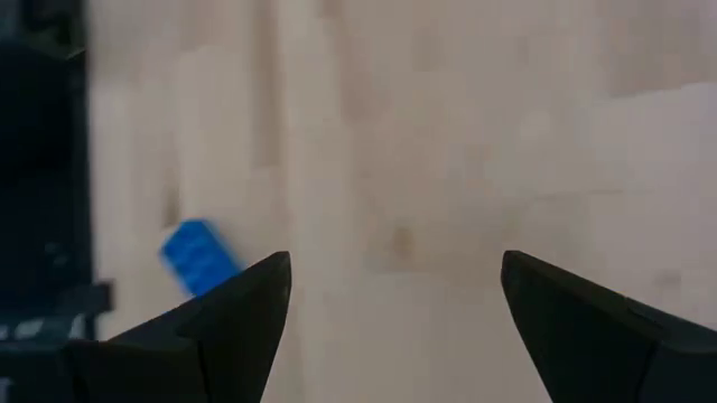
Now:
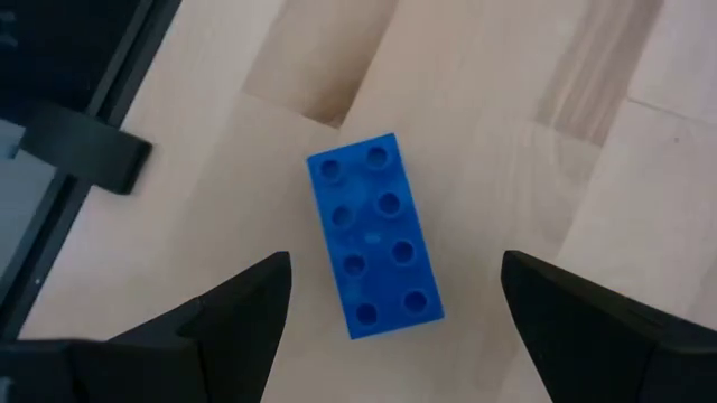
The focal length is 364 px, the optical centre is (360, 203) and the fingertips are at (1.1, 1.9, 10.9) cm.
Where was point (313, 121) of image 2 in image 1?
[167, 228]
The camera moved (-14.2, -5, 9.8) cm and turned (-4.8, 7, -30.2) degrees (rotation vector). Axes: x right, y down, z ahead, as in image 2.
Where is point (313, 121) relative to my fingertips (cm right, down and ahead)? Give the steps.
Match in image 1: (167, 228)
Lens distortion: small
Without the rotation = (167, 228) rotated by (4.8, -7, 30.2) degrees = (129, 78)
Shift in x = 129 - 313 = -184 px
Pixels from centre = 129 - 360 = -231 px
Depth = (focal length × move right - pixels from centre × move ahead) / shift = (364 × (-14.2) - (-231) × 9.8) / (-184) = (-5168.8 - (-2263.8)) / (-184) = -2905 / (-184) = 15.8 cm
Right of the camera = (x - centre x) × depth / focal length = (313 - 360) × 15.8 / 364 = -2.0 cm
Down from the camera = (y - centre y) × depth / focal length = (121 - 203) × 15.8 / 364 = -3.6 cm
Offset = (right, down, depth) - fingertips = (-2.0, -3.6, 15.8) - (1.1, 1.9, 10.9) = (-3.1, -5.5, 4.9) cm
Between the fingers? no
